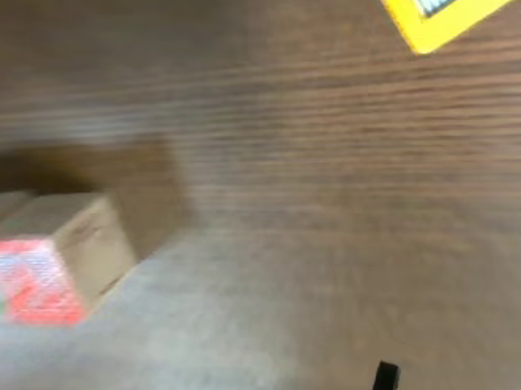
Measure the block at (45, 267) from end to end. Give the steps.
True span ≈ 4.1 cm
Opposite edges: (3, 293), (119, 223)
Span in pixels = √((119 − 3)² + (293 − 223)²) = 135 px
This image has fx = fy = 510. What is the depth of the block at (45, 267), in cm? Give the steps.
Depth = focal length × true span ÷ span in pixels = 510 × 4.1 ÷ 135 = 15.5 cm
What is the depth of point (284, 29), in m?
0.122
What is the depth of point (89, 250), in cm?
15.3
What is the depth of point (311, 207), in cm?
14.8
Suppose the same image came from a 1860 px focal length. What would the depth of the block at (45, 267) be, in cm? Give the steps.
Depth = focal length × true span ÷ span in pixels = 1860 × 4.1 ÷ 135 = 56.5 cm
